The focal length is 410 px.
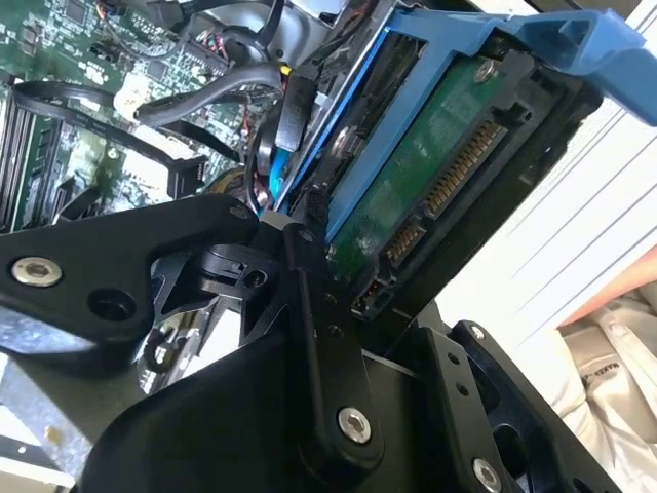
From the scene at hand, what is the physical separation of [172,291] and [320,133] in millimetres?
107

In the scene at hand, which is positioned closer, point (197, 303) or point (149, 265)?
point (149, 265)

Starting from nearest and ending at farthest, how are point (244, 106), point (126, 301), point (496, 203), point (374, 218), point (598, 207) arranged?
point (126, 301) → point (496, 203) → point (374, 218) → point (244, 106) → point (598, 207)

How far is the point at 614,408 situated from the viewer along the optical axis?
19.83 inches

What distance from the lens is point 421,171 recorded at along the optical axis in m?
0.105

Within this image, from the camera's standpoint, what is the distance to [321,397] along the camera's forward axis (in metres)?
0.064

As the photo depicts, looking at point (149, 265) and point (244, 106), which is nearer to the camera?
point (149, 265)

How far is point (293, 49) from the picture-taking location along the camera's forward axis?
29.8 centimetres

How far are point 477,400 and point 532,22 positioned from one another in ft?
0.263

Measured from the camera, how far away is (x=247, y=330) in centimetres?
10.4

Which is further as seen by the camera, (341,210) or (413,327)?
(341,210)

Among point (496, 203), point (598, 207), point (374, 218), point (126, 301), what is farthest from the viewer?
point (598, 207)

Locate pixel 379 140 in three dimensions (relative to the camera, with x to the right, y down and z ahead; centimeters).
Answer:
(1.7, -3.4, 13.0)

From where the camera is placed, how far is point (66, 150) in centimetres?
32.2

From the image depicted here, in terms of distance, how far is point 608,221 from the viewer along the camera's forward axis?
383 mm

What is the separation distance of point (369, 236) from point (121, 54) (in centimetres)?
26.8

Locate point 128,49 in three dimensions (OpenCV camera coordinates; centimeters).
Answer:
(-14.0, -13.9, 28.5)

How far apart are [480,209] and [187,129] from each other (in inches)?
6.27

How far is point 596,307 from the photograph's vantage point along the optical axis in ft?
1.819

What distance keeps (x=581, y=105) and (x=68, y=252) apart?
0.099 meters

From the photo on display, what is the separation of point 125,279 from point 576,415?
587 millimetres

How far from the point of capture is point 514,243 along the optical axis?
395 millimetres

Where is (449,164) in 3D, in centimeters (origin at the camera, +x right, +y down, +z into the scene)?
(2.9, -1.9, 9.6)
